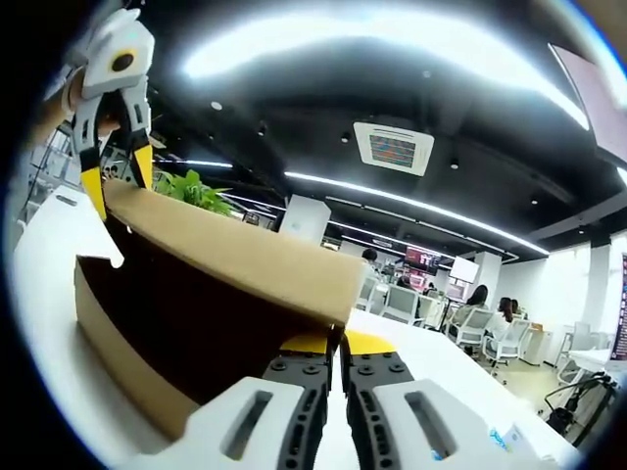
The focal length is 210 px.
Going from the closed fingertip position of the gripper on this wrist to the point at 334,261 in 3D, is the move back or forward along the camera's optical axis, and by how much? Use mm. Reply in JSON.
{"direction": "back", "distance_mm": 33}

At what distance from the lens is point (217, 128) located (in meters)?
2.989

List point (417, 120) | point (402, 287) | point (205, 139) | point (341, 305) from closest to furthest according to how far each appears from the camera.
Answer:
point (341, 305) < point (417, 120) < point (402, 287) < point (205, 139)

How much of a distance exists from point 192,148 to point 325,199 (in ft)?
11.628

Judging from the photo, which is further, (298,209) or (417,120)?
(298,209)

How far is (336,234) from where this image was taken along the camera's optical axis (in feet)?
15.688

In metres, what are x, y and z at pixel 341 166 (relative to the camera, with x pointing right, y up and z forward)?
(0.236, 1.212, 3.358)

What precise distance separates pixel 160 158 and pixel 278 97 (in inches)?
192.73

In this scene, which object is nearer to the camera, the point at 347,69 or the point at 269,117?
the point at 347,69

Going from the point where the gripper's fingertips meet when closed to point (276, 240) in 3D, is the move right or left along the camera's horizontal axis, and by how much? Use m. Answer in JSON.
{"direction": "left", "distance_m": 0.036}

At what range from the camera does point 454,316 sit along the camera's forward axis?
7.637ft

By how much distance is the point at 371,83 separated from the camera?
1.622m

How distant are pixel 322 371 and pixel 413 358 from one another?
0.533m

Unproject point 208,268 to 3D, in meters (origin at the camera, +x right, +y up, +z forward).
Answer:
(-0.055, -0.014, 0.083)

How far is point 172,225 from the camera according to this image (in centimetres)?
9.0

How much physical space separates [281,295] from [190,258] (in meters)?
0.049

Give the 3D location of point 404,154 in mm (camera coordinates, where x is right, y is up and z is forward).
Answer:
(1016, 1116, 2447)

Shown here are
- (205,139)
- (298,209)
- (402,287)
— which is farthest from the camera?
(298,209)

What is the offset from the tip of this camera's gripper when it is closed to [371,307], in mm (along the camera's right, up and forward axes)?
(606, -918, 2592)

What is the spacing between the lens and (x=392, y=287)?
250.0cm

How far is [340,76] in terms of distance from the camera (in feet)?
5.382

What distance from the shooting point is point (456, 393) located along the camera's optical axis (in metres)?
0.272

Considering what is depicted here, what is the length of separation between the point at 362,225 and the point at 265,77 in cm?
372.7

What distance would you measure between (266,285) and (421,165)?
2.962 m

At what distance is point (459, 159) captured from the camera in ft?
7.082

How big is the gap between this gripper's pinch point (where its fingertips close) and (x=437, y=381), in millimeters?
408

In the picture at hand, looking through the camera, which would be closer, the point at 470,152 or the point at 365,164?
the point at 470,152
